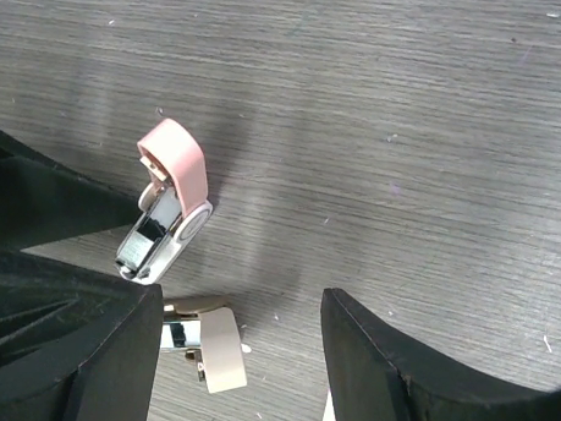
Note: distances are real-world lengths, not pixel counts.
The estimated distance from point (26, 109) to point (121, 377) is 22.5 cm.
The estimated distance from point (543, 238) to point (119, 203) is 19.8 cm.
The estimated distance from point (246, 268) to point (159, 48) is 12.1 cm.
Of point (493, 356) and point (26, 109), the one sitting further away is point (26, 109).
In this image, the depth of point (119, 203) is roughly 24.3 cm.
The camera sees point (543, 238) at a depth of 21.1 cm.
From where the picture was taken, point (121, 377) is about 10.0 cm away.
